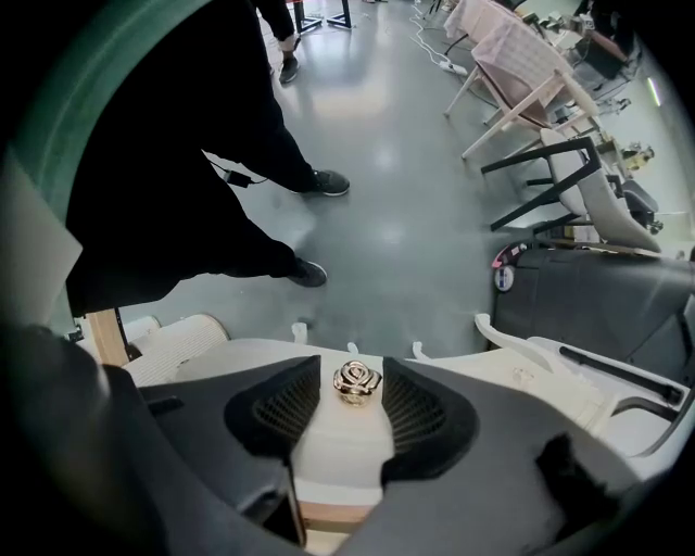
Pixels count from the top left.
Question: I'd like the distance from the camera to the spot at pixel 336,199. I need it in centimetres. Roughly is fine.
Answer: 74 centimetres

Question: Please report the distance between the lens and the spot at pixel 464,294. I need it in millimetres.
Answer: 784 millimetres

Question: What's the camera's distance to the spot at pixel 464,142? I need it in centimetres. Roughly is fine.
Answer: 69 centimetres

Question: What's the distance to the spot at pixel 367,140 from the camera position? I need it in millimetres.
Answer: 702 millimetres

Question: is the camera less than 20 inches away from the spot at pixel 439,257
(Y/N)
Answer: N

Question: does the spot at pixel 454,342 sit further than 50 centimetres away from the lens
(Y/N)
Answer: Y

